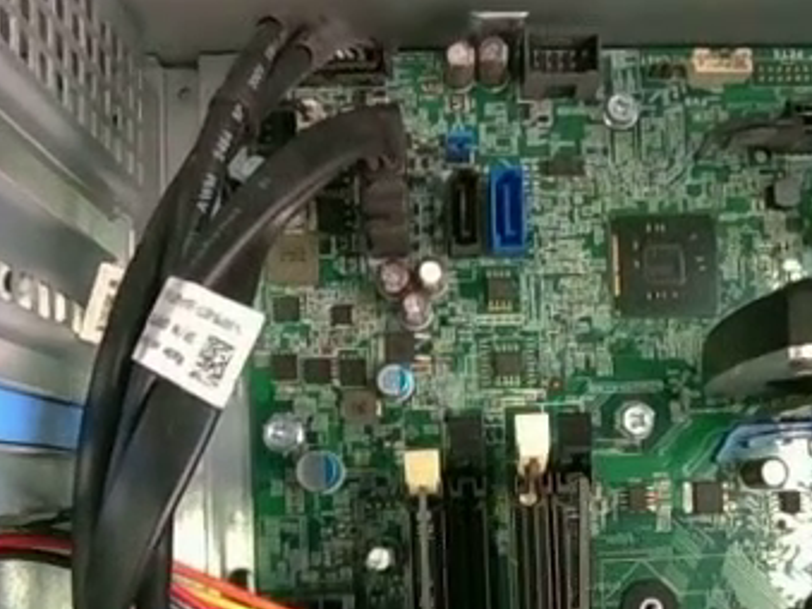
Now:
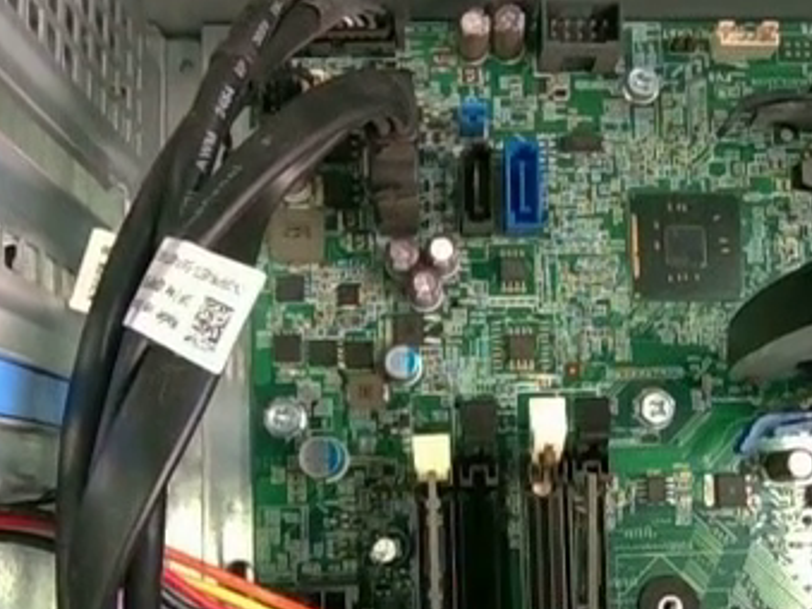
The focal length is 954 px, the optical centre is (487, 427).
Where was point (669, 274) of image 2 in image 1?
[648, 292]
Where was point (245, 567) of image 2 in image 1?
[246, 574]
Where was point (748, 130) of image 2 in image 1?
[723, 153]
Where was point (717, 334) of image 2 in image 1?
[694, 348]
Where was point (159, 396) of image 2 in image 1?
[167, 427]
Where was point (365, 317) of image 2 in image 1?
[358, 336]
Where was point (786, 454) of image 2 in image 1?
[760, 462]
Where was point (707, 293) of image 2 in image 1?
[685, 310]
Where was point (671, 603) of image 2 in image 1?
[652, 605]
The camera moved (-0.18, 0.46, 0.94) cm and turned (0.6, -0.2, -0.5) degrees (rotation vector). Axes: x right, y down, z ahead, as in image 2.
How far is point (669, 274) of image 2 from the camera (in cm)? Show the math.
Match in image 1: (648, 292)
Lens distortion: small
Without the rotation = (648, 292) rotated by (-0.6, 0.2, 0.5) degrees = (652, 304)
Shift in y = 304 - 274 = 30 px
Pixels from centre = 304 - 427 = -123 px
Depth = (focal length × move down - pixels from centre × move ahead) / shift = (954 × 0.46 - (-123) × 0.94) / 30 = (438.84 - (-115.62)) / 30 = 554.46 / 30 = 18.5 cm
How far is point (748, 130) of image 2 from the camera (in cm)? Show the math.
Match in image 1: (723, 153)
Lens distortion: small
Without the rotation = (723, 153) rotated by (-0.6, 0.2, 0.5) degrees = (728, 166)
Shift in y = 166 - 130 = 36 px
Pixels from centre = 166 - 427 = -261 px
Depth = (focal length × move down - pixels from centre × move ahead) / shift = (954 × 0.46 - (-261) × 0.94) / 36 = (438.84 - (-245.34)) / 36 = 684.18 / 36 = 19.0 cm
